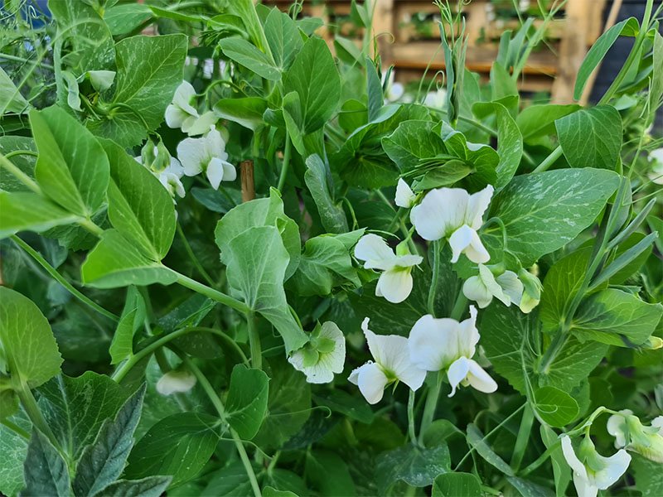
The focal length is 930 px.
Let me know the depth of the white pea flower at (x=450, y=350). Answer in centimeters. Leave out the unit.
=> 38.2
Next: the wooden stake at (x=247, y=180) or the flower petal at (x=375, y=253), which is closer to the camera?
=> flower petal
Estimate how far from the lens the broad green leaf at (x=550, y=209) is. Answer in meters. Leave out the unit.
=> 0.398
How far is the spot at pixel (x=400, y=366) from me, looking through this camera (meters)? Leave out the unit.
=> 0.395
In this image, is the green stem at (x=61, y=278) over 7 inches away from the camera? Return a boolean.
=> True
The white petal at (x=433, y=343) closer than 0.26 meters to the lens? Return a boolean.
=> False
